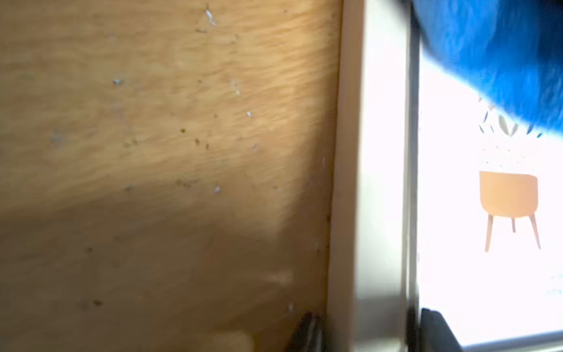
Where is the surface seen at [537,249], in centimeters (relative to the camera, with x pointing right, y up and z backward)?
(9.7, -2.7, -10.9)

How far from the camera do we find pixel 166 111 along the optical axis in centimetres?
9.6

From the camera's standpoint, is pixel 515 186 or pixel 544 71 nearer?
pixel 544 71

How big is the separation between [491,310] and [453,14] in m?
0.09

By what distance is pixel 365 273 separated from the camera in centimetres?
8.6

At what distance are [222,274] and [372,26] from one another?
3.05 inches

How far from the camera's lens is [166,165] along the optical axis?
9.6 cm

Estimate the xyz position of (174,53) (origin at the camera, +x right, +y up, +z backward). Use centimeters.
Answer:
(-2.8, 3.2, -9.6)

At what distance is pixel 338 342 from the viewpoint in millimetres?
91

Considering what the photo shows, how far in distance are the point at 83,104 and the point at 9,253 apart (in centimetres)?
3.4

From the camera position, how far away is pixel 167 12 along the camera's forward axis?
96mm

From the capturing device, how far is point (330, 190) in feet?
0.34

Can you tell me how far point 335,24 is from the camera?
10.3cm

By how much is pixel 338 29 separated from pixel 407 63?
0.086 ft

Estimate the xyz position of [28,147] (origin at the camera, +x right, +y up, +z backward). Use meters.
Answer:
(-0.056, 0.007, -0.092)

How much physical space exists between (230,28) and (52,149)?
0.168 ft

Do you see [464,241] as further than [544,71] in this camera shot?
Yes

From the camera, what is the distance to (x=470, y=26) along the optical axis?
79mm

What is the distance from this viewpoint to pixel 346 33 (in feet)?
0.33
